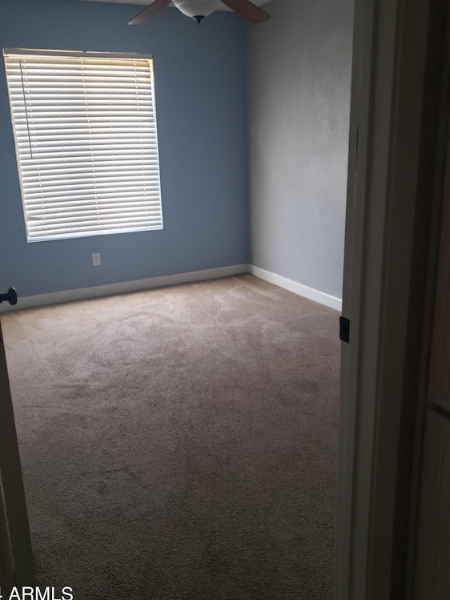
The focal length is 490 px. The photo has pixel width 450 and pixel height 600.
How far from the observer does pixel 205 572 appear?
1.66m

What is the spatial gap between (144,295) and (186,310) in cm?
64

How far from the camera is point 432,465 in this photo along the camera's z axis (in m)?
1.11

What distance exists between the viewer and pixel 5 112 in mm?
4041

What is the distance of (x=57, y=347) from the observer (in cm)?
361

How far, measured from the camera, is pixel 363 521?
3.87 ft

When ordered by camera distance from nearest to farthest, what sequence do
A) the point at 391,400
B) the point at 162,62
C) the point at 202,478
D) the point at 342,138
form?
the point at 391,400, the point at 202,478, the point at 342,138, the point at 162,62

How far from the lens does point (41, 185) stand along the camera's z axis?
14.2 feet

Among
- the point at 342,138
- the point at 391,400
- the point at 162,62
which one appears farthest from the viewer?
the point at 162,62

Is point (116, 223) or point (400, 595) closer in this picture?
point (400, 595)

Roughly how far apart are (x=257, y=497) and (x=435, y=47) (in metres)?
1.69

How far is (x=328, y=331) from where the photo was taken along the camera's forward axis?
3756 millimetres

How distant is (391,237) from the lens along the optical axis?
3.25 feet

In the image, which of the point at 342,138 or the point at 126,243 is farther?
the point at 126,243

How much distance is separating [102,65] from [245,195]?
189 centimetres

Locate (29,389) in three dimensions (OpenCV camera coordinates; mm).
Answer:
(-1180, 539, 2964)

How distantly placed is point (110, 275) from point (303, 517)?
341 cm

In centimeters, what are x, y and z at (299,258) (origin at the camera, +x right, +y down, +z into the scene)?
(70, -39, 465)

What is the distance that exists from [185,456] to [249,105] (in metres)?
3.85

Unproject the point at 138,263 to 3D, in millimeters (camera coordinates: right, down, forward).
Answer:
(-861, -370, 4903)

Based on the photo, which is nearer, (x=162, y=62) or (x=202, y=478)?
(x=202, y=478)

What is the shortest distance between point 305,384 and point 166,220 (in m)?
2.61

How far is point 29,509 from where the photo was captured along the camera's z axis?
77.1 inches
